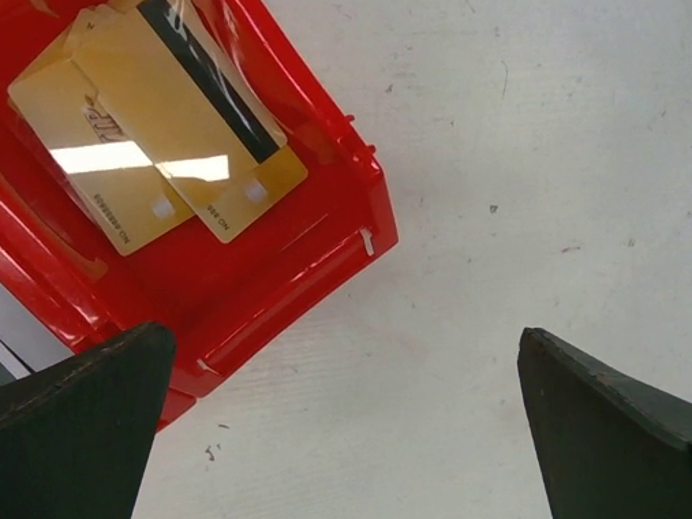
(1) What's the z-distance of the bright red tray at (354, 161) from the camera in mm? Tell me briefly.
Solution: It's about 227 millimetres away.
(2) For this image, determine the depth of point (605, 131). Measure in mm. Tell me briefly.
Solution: Somewhere near 334 millimetres.
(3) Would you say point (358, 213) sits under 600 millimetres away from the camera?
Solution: yes
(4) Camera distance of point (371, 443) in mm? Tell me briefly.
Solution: It's about 332 millimetres away.
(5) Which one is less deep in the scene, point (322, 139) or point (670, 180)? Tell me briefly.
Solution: Looks like point (322, 139).
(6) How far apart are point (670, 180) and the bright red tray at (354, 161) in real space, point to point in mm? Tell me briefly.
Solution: About 228 millimetres.
